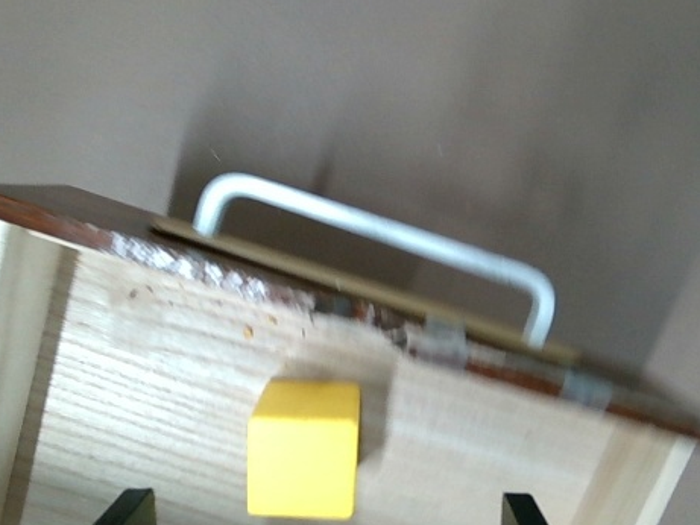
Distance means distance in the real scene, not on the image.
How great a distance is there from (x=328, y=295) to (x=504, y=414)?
132 millimetres

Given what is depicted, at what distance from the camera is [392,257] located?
411 mm

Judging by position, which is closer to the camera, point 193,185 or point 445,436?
point 445,436

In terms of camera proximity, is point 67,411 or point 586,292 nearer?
point 67,411

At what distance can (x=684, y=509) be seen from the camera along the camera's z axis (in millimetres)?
436

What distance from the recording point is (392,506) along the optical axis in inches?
12.47

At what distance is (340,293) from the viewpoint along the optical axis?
0.818ft

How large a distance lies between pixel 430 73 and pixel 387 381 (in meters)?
0.205

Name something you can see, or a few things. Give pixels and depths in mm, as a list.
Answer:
- block (304, 448): 260 mm

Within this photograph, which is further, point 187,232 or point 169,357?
point 169,357

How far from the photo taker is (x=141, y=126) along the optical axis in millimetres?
406

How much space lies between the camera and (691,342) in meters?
0.410

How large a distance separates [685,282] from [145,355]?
35.7cm

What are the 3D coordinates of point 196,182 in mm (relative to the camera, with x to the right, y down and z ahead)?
(-104, -54, 409)

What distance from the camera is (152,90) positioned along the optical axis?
40.1 centimetres

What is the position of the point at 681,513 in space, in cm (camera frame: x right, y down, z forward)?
(25.9, 19.7, 43.6)

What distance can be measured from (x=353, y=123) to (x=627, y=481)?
0.886 feet

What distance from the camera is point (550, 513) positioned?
31.6 centimetres
